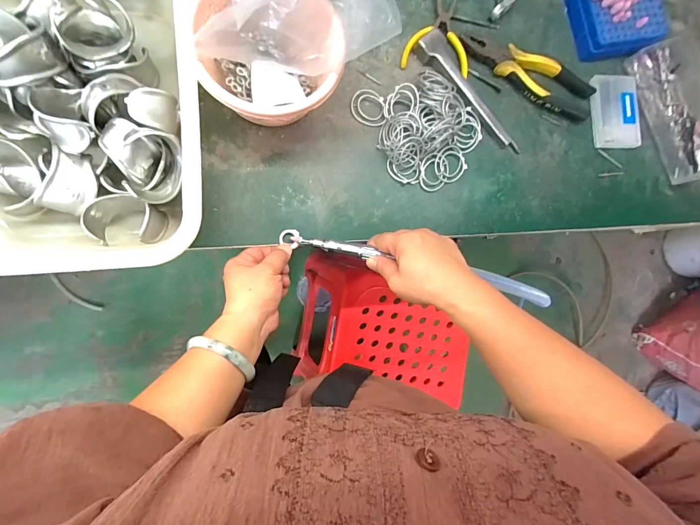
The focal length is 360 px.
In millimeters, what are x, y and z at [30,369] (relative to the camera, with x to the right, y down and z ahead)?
(-902, 302, 1015)

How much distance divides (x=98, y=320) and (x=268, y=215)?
0.925 meters

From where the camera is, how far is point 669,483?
22.2 centimetres

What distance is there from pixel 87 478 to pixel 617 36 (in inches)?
27.98

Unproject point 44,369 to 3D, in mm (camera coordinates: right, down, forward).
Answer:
(-867, 304, 1022)

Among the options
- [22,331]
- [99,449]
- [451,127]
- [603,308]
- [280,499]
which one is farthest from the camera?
[603,308]

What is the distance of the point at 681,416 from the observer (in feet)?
4.250

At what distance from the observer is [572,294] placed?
1.284 metres

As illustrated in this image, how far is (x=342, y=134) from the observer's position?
441 mm

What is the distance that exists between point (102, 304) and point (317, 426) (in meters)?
1.121

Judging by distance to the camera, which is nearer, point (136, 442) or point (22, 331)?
point (136, 442)

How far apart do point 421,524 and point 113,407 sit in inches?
8.27

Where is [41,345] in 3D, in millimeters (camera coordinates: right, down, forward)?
(-879, 235, 1024)

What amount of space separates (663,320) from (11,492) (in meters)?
1.757

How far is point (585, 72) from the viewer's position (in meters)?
0.498

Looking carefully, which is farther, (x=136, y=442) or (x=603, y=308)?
(x=603, y=308)

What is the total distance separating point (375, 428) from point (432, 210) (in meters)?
0.316

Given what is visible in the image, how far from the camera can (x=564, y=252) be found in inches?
52.91

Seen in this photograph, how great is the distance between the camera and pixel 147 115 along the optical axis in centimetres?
34.8

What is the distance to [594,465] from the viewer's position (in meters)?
0.190

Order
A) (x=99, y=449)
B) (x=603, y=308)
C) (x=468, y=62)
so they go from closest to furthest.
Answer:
(x=99, y=449)
(x=468, y=62)
(x=603, y=308)

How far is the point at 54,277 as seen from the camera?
1010mm

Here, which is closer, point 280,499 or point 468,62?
point 280,499
